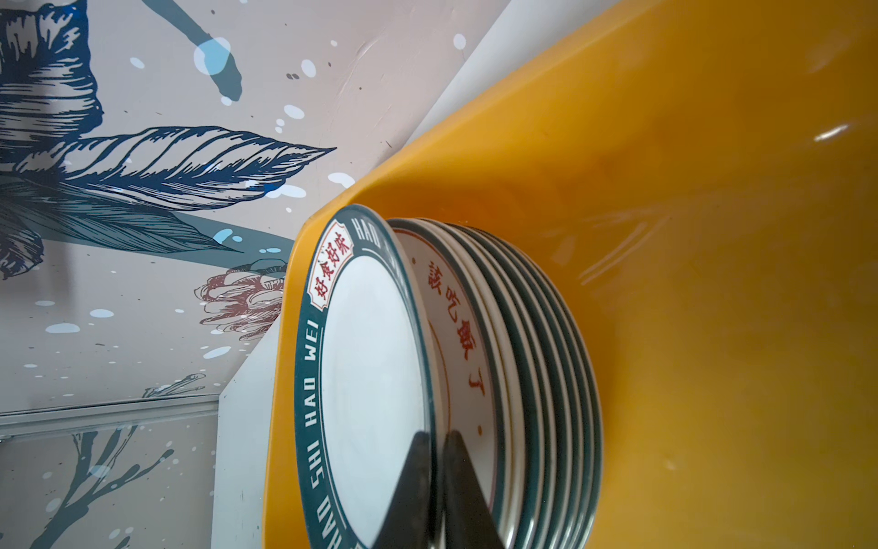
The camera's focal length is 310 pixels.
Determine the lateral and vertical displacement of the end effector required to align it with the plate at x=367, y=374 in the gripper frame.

Left 0.038 metres, down 0.042 metres.

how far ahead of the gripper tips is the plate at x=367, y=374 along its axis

0.071 metres.

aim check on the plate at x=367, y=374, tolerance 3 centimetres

No.

